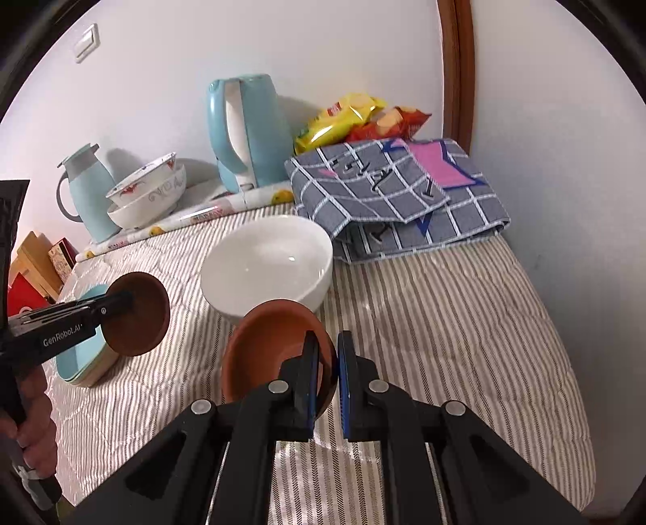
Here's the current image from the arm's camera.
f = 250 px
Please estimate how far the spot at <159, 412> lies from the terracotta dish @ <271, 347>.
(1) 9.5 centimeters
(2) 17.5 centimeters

(2)

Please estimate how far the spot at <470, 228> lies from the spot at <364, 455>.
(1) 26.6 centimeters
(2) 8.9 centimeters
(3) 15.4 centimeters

(1)

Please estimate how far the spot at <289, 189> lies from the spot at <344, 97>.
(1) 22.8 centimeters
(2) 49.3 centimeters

(1)

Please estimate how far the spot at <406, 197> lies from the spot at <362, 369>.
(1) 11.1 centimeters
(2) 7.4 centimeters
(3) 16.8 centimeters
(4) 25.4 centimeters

(4)

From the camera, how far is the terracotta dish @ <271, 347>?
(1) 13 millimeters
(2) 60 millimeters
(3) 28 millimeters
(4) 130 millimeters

(4)

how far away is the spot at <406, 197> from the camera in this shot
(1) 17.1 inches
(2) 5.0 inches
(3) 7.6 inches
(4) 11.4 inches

(4)

